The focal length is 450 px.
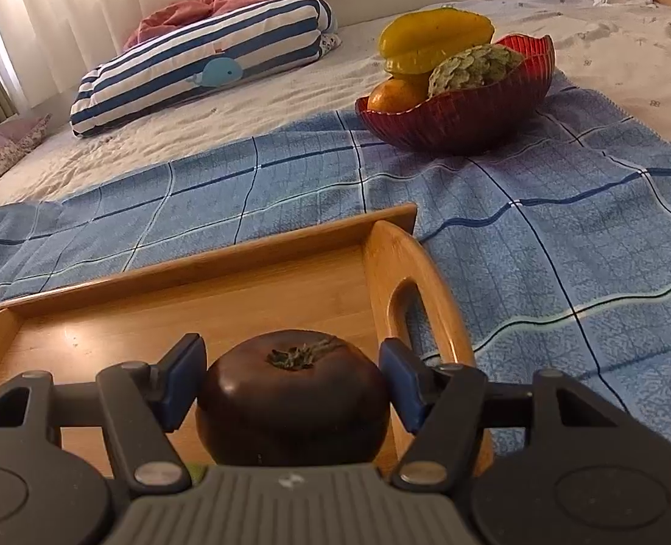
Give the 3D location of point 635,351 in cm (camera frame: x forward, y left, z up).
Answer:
(17.4, -13.9, -3.9)

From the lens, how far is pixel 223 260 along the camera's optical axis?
30.9 cm

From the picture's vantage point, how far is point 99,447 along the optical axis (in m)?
0.19

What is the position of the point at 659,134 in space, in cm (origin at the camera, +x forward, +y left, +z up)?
(31.7, -29.4, 11.4)

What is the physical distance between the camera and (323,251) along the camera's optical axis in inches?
12.04

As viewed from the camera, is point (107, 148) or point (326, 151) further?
point (107, 148)

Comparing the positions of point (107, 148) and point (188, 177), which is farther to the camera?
point (107, 148)

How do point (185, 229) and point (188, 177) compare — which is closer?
point (185, 229)

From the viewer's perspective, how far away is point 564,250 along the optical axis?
0.24 metres

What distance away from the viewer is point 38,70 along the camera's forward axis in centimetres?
134.0

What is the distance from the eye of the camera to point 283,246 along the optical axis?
1.000ft

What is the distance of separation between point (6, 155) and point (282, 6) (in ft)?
3.42

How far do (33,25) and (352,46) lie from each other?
1.25 metres

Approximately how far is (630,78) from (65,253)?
69.0 centimetres

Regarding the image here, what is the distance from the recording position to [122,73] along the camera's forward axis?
0.95m

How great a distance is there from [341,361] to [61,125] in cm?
180.4

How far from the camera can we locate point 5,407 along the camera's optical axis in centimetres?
6.9

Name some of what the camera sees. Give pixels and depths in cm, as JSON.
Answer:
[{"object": "red bowl", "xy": [457, 115], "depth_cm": 35.1}, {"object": "dark brown persimmon-like fruit", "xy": [293, 398], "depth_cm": 10.8}, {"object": "starfruit", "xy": [436, 33], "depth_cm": 39.4}]
